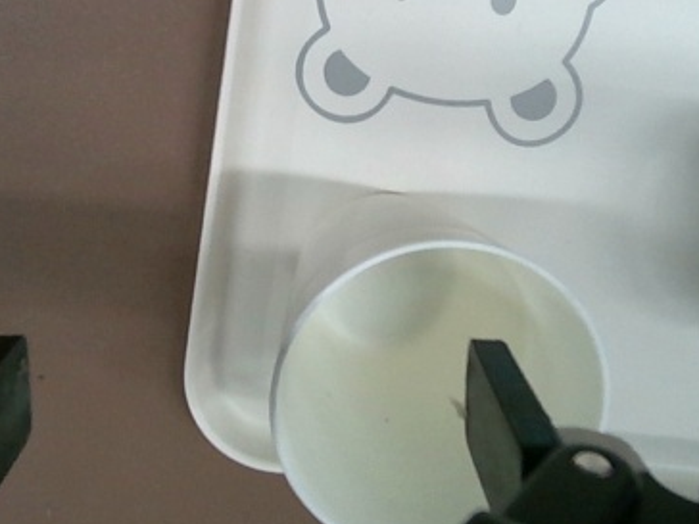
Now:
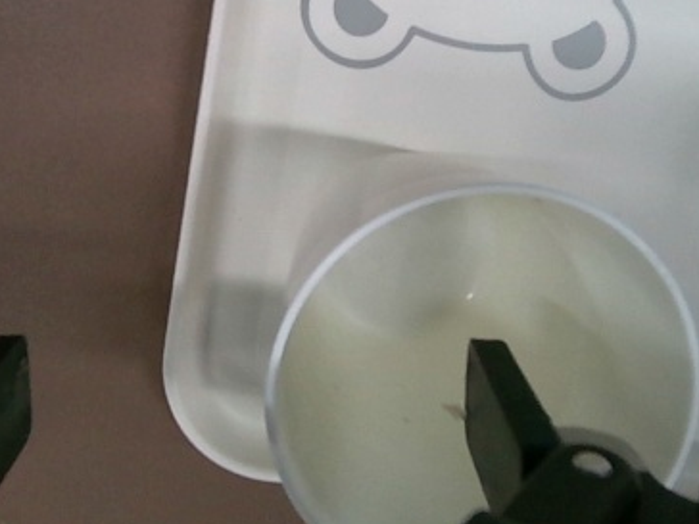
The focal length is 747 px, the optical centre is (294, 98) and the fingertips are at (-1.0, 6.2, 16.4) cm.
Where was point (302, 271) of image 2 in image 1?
[299, 300]
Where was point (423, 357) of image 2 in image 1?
[405, 367]
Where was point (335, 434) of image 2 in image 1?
[326, 433]
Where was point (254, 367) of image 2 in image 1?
[261, 376]
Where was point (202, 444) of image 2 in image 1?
[216, 439]
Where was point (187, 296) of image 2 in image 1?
[203, 315]
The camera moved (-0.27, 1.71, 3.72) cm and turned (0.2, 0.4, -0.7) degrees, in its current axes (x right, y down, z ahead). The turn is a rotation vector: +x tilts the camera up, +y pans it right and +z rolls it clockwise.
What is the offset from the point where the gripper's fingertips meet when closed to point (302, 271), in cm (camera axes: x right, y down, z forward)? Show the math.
Match in image 1: (299, 300)
Lens distortion: small
Without the rotation = (299, 300) rotated by (-0.2, -0.4, 0.7) degrees = (291, 303)
Disparity in y = 303 - 271 = 32 px
Pixels from centre = 303 - 98 = 205 px
Depth = (focal length * move down - pixels from centre * move ahead) / disparity = (747 * 1.71 - 205 * 3.72) / 32 = (1277.37 - 762.6) / 32 = 514.77 / 32 = 16.1 cm
Right of the camera = (x - centre x) * depth / focal length = (302 - 294) * 16.1 / 747 = 0.2 cm
Down from the camera = (y - centre y) * depth / focal length = (271 - 98) * 16.1 / 747 = 3.7 cm
From the fingertips = (right, down, depth) - fingertips = (0.2, 3.7, 16.1) - (-1.0, 6.2, 16.4) = (1.2, -2.5, -0.3) cm
Between the fingers? no
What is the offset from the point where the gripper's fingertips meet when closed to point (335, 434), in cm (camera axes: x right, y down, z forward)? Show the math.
Match in image 1: (326, 433)
Lens distortion: small
Without the rotation = (326, 433) rotated by (-0.2, -0.4, 0.7) degrees = (317, 436)
Disparity in x = 317 - 335 = -18 px
Pixels from centre = 317 - 294 = 23 px
Depth = (focal length * move right - pixels from centre * move ahead) / disparity = (747 * (-0.27) - 23 * 3.72) / (-18) = (-201.69 - 85.56) / (-18) = -287.25 / (-18) = 16.0 cm
Right of the camera = (x - centre x) * depth / focal length = (335 - 294) * 16.0 / 747 = 0.9 cm
Down from the camera = (y - centre y) * depth / focal length = (434 - 98) * 16.0 / 747 = 7.2 cm
From the fingertips = (right, down, depth) - fingertips = (0.9, 7.2, 16.0) - (-1.0, 6.2, 16.4) = (1.9, 1.0, -0.4) cm
Between the fingers? maybe
